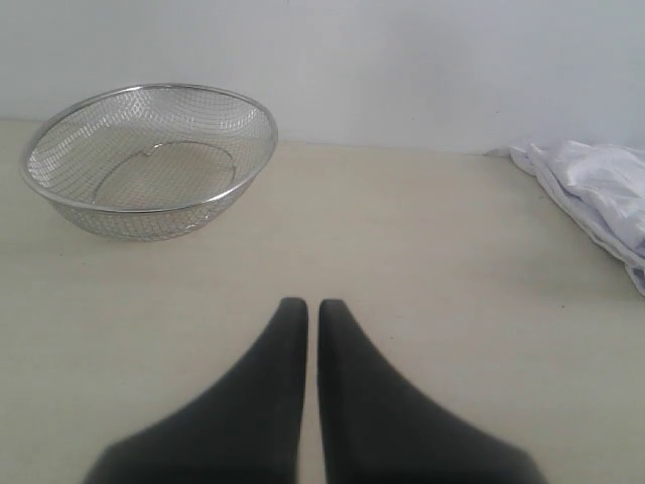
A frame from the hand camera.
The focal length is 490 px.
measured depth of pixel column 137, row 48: 0.624 m.
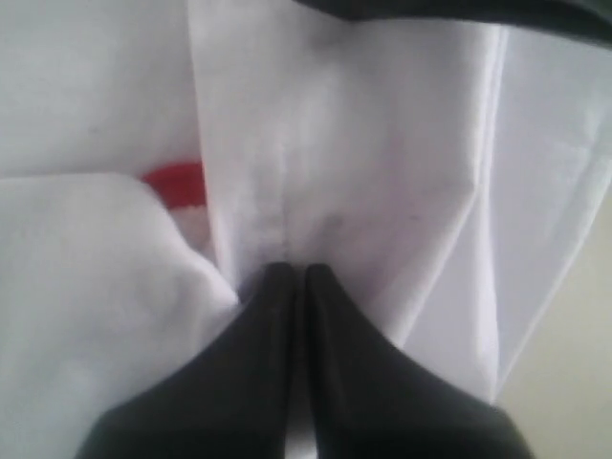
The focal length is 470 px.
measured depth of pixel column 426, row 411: 0.065 m.
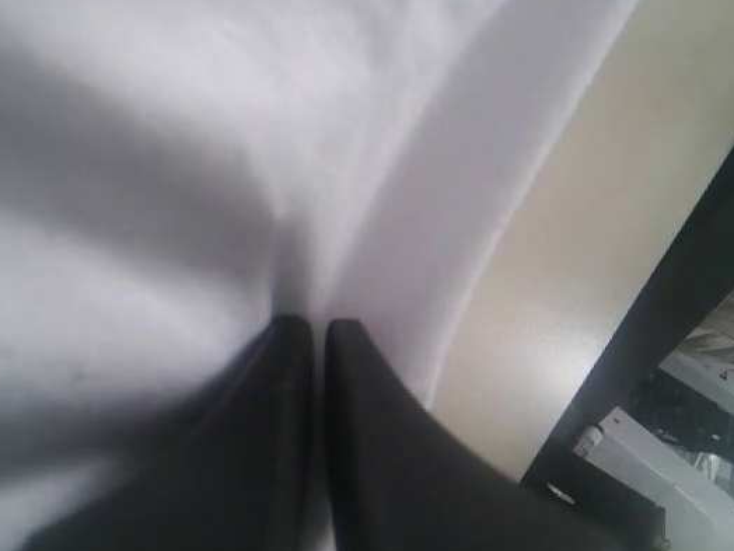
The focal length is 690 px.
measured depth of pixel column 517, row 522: 0.069 m.
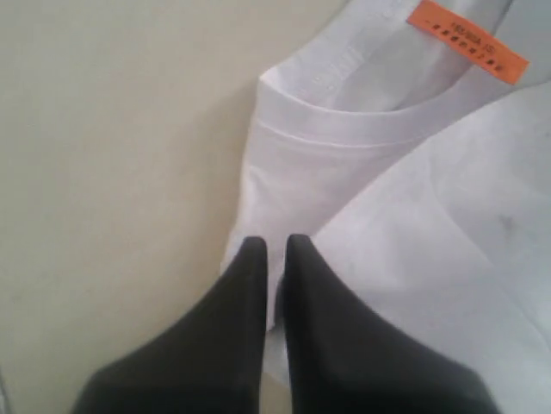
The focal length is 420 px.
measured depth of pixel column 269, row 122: 0.198 m.
